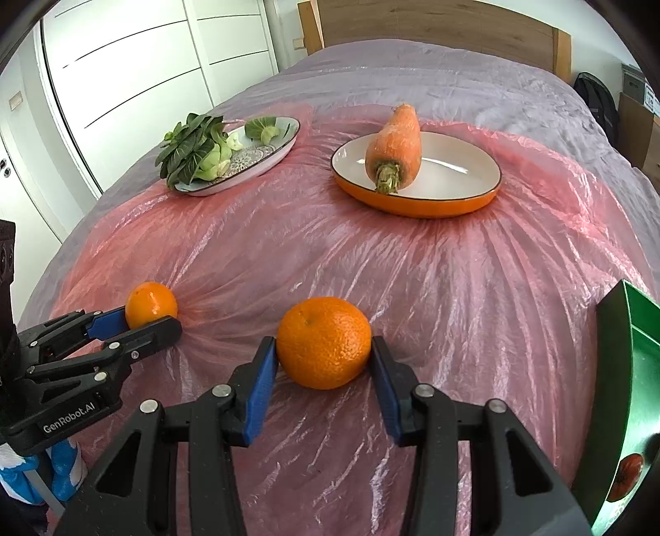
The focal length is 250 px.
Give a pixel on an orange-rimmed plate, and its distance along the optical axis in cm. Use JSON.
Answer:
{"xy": [454, 197], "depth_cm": 17.9}

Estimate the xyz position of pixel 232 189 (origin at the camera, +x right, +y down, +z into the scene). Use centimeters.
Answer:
(-9.4, -9.1, 24.3)

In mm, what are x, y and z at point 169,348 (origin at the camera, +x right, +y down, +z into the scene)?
(-101, 47, 142)

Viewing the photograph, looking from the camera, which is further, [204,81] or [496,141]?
[204,81]

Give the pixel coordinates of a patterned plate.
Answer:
(281,139)

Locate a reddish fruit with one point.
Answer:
(625, 474)

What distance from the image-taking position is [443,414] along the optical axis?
62 millimetres

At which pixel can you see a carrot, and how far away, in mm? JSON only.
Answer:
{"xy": [396, 144], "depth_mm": 182}

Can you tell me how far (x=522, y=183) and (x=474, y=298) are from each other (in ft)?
0.55

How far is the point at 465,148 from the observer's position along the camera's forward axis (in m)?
0.22

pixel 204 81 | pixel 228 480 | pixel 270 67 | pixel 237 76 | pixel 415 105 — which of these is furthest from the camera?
pixel 270 67

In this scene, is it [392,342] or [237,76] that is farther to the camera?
[237,76]

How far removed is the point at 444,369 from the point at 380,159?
159 mm

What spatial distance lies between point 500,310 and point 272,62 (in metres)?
1.85

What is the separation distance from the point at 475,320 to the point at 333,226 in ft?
0.40

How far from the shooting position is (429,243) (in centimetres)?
16.1

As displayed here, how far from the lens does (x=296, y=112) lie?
35.0cm

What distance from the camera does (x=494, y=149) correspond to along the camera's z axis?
0.21 meters

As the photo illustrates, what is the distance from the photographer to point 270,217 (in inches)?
8.07

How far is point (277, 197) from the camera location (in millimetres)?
223

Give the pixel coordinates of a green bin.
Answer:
(631, 371)

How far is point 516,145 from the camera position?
0.634ft
